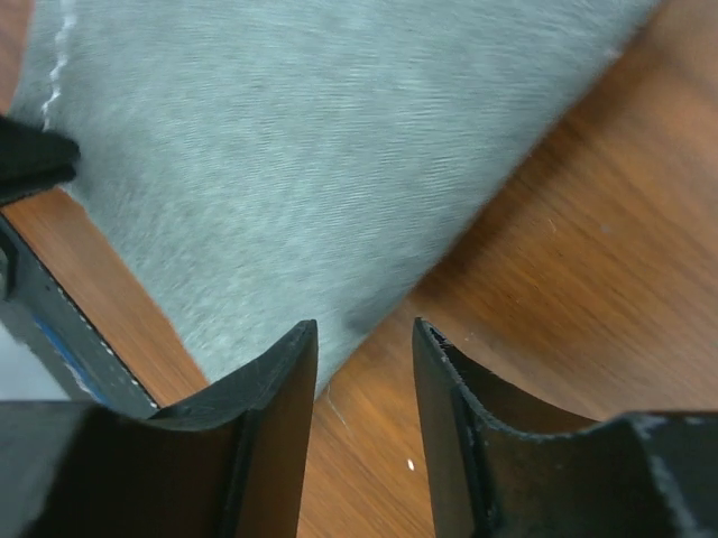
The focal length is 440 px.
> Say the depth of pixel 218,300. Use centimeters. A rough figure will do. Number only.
23
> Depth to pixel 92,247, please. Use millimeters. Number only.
294
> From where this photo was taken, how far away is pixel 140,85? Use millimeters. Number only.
209
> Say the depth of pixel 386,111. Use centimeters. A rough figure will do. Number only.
15
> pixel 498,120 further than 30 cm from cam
No
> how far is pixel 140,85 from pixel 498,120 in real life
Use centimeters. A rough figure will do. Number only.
17
